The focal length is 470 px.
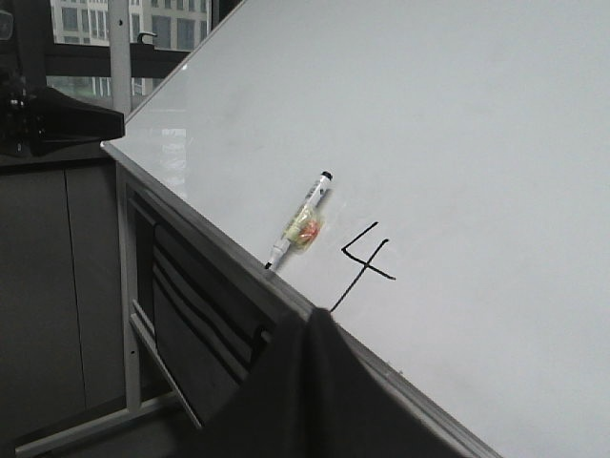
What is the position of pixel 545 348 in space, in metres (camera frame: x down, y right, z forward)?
(0.092, 0.168, 0.334)

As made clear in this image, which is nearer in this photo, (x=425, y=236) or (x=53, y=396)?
(x=425, y=236)

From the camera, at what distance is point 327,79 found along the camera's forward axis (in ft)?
2.190

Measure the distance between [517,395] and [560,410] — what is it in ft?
0.091

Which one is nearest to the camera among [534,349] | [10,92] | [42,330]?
[534,349]

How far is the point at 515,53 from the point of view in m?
0.502

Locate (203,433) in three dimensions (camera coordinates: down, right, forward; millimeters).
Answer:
(30, -15, 66)

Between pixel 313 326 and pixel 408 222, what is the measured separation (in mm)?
371

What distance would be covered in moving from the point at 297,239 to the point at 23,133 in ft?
0.889

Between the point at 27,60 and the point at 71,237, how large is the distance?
429 millimetres

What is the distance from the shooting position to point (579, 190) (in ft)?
1.269

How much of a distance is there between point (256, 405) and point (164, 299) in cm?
89.4

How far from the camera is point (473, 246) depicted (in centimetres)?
40.8

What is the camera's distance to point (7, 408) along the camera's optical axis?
1.127m

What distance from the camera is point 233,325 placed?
685 mm

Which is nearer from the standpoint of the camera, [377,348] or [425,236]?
[377,348]

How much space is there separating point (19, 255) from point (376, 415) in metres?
1.137

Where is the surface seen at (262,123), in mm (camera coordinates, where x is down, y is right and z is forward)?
(-142, -69, 695)

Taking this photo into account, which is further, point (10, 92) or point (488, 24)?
point (488, 24)

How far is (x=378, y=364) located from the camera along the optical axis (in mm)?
389

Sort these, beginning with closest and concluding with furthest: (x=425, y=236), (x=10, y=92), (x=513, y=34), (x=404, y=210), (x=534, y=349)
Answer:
(x=534, y=349)
(x=10, y=92)
(x=425, y=236)
(x=404, y=210)
(x=513, y=34)

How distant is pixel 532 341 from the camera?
341 mm

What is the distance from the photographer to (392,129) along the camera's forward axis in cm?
54.4
